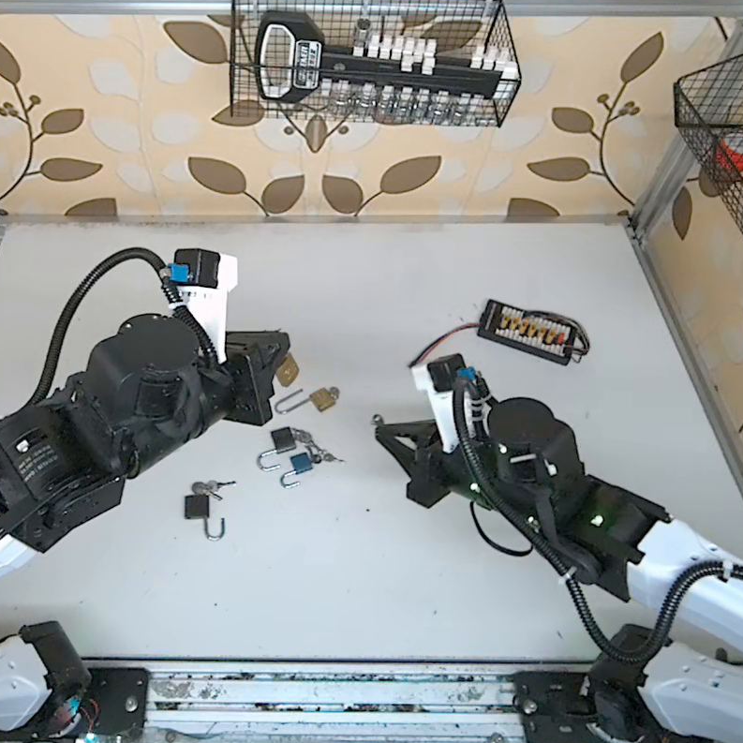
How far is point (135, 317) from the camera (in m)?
0.472
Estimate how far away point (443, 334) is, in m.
1.073
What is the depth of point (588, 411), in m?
0.988
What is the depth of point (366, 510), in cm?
89.7
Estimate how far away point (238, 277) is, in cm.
57.5
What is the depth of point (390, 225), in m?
1.231
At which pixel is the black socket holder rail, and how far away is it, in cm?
(289, 69), 87.5 cm
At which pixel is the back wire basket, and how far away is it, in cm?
(399, 56), 84.0 cm
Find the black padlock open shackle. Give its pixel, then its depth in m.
(196, 506), 0.898 m
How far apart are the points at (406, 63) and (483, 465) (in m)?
0.479
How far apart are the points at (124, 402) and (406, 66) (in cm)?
58.3
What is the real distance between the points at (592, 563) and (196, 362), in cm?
37.7
